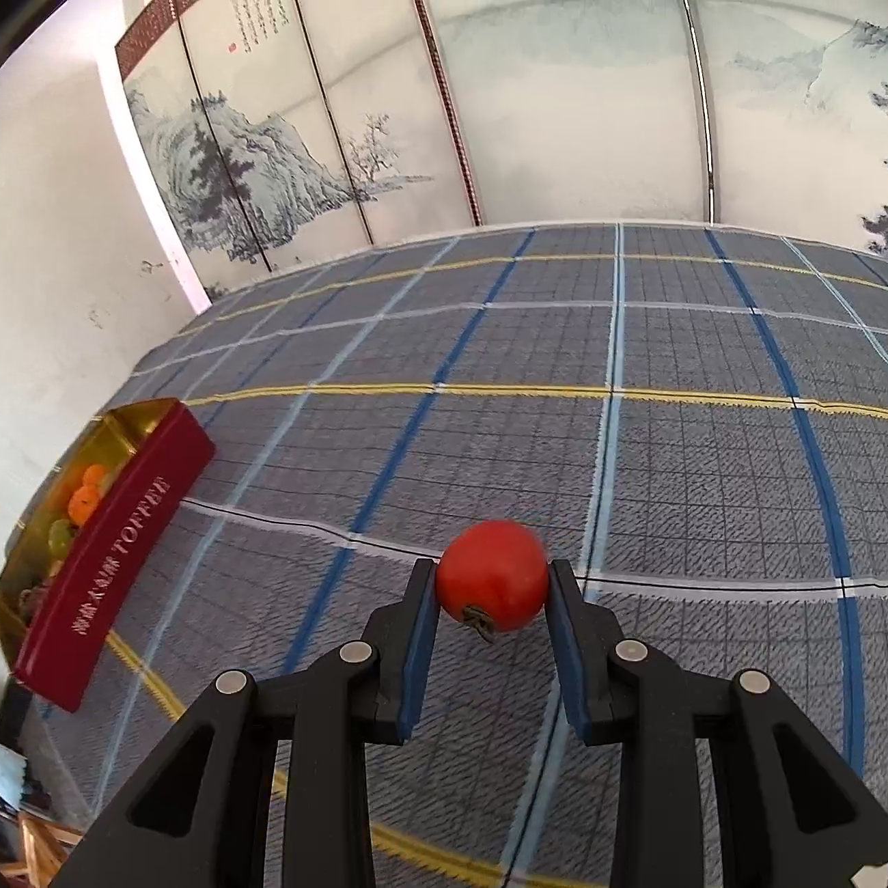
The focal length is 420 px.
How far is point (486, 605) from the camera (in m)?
0.10
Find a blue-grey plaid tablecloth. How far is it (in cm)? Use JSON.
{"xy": [699, 445], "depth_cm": 17.8}
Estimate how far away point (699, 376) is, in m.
0.21
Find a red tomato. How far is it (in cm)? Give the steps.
Location: (494, 574)
Endpoints: (472, 526), (513, 630)
Apparent size = √((513 − 472)² + (630 − 526)²) = 112 px
Real size ≈ 3.0 cm
Distance from the camera = focal length × real size ÷ apparent size = 420 × 3.0 ÷ 112 = 11.2 cm
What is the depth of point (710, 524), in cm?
14.9
